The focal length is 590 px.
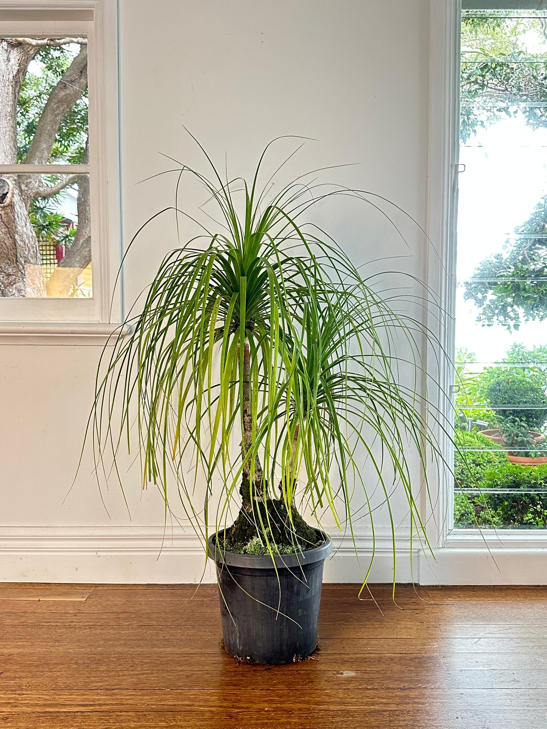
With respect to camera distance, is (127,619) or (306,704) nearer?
(306,704)

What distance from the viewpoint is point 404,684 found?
1.39 meters

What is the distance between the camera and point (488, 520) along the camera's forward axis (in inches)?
80.3

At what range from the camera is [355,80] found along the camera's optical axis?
1.90 metres

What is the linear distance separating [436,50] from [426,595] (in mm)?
1747

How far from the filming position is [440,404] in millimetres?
1979

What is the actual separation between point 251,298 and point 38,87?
4.11 feet

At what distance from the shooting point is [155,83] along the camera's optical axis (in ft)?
6.26

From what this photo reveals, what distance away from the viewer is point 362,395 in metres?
1.88

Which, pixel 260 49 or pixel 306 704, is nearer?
pixel 306 704

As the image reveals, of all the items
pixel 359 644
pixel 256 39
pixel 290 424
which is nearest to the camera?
pixel 290 424

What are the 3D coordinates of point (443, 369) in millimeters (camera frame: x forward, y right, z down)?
(1979, 572, 15)

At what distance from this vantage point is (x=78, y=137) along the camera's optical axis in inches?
79.4

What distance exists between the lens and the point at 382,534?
2.01 meters

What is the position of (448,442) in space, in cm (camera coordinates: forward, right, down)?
(201, 60, 27)

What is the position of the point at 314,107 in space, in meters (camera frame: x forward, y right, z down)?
(1.91, 0.13, -0.84)

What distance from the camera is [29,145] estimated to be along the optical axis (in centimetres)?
203

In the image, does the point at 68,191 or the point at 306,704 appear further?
the point at 68,191

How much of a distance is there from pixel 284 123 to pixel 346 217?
14.4 inches

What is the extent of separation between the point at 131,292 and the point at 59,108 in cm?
69

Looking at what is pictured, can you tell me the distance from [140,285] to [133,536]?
2.80 feet

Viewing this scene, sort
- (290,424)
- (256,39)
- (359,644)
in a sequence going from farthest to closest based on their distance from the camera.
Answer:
(256,39) > (359,644) > (290,424)

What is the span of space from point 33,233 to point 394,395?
1.37 m
